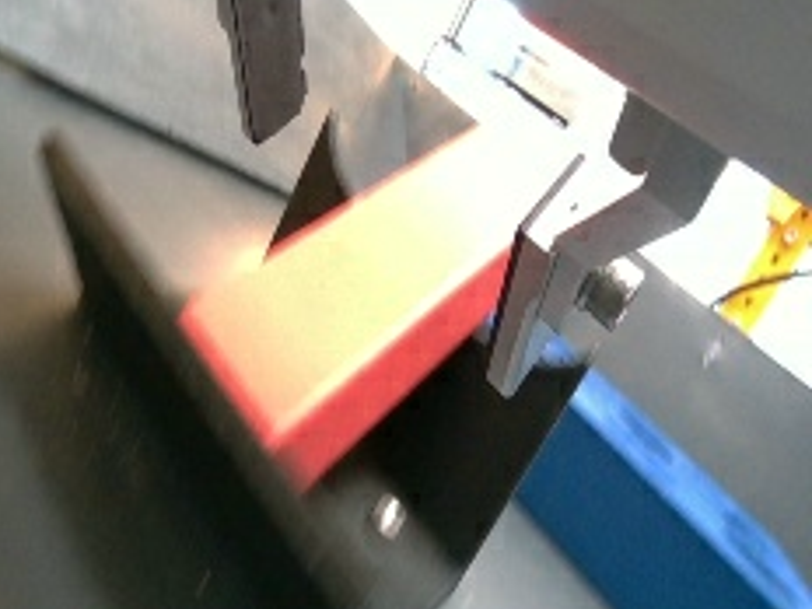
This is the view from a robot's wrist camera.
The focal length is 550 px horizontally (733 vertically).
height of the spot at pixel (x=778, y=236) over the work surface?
It's 226 millimeters up.
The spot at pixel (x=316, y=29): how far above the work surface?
Its height is 102 millimeters.
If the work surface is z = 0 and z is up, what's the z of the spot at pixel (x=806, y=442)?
It's 111 millimeters up.
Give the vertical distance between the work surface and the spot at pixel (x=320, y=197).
Its height is 52 millimeters.
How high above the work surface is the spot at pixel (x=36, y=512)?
It's 0 millimeters up.
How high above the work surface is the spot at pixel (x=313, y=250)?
It's 52 millimeters up.
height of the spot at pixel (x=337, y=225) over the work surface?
Its height is 58 millimeters.
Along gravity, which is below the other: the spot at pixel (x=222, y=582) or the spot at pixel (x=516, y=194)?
It's the spot at pixel (x=222, y=582).
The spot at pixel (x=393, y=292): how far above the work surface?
It's 58 millimeters up.
